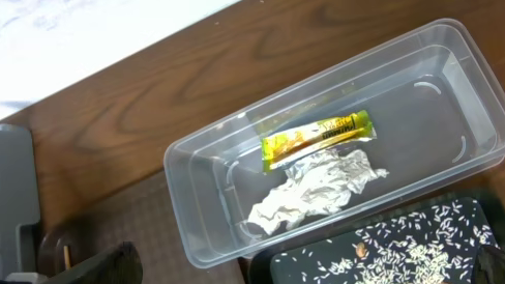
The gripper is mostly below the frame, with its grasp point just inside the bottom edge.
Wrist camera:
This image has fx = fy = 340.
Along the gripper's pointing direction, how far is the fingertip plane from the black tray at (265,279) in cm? 22.9 centimeters
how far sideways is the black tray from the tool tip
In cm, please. 4.6 centimeters left
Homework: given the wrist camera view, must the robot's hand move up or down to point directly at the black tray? down
